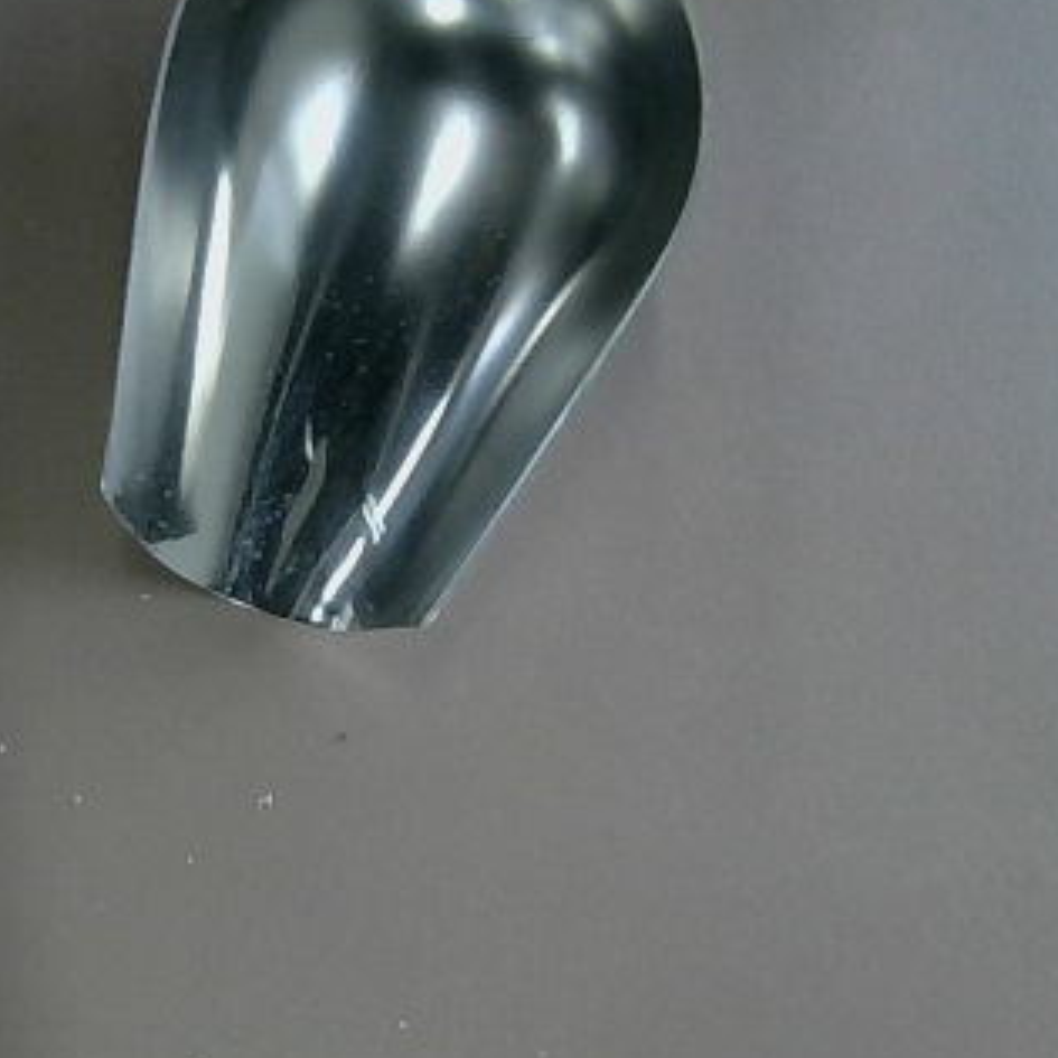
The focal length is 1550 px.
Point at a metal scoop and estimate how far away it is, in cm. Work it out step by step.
Location: (401, 243)
Endpoints: (137, 209), (657, 274)
Apparent size = sqrt((657 - 137)^2 + (274 - 209)^2) = 524 px
Actual size: about 9.6 cm
Distance = focal length * actual size / apparent size = 1550 * 9.6 / 524 = 28.4 cm
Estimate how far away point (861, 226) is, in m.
0.322
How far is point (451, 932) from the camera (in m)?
0.332
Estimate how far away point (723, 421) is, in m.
0.324
